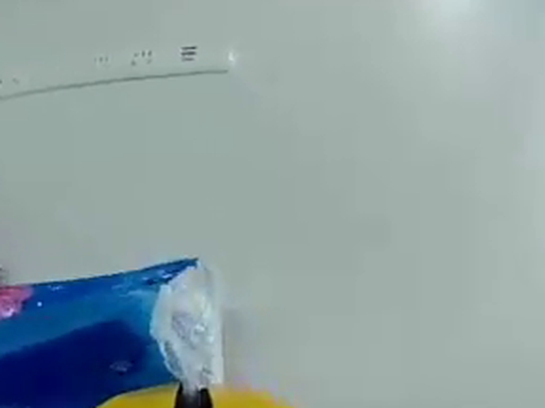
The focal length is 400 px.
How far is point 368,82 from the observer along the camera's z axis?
0.332 meters

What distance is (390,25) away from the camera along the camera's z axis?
16.26 inches

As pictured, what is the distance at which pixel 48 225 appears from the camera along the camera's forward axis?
22.8 centimetres

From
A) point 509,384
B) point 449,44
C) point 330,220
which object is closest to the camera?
point 509,384

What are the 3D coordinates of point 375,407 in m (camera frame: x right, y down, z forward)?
(0.052, 0.093, 0.167)

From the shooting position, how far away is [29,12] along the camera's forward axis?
48.8 centimetres

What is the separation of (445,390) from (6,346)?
19.5cm

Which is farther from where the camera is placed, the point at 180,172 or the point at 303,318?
the point at 180,172

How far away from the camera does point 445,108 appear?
0.313 m

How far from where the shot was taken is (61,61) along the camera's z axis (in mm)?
366

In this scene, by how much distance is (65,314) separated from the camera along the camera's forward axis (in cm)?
11.7

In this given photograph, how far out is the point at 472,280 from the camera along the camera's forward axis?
0.692ft

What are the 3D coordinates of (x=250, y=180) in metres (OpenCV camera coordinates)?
(-0.014, -0.015, 0.255)

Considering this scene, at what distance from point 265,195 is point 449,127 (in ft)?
0.548

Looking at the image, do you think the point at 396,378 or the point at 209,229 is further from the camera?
the point at 209,229

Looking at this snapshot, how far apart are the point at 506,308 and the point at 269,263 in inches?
5.65

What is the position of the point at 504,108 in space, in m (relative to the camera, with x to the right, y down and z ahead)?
(0.221, -0.088, 0.322)

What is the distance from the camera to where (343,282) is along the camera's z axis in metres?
0.210

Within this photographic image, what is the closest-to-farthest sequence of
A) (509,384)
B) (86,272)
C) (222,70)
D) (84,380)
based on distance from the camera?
(84,380) → (509,384) → (86,272) → (222,70)

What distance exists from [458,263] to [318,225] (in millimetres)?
89

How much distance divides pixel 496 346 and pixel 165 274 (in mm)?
179

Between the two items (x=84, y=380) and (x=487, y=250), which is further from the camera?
(x=487, y=250)

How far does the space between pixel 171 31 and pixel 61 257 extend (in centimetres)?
29.0
